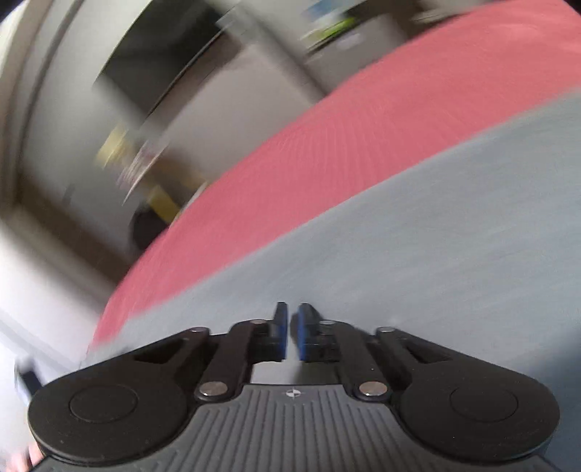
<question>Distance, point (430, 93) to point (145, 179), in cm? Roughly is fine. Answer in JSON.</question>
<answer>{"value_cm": 226}</answer>
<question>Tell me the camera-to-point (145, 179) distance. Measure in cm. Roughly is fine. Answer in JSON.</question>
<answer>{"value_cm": 196}</answer>
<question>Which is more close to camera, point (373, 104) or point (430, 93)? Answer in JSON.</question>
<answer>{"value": "point (430, 93)"}</answer>
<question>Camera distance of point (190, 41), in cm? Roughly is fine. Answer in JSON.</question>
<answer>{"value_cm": 128}</answer>
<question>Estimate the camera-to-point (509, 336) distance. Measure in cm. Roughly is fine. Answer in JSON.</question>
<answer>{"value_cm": 9}</answer>
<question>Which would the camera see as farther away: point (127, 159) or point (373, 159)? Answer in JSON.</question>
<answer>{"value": "point (127, 159)"}</answer>
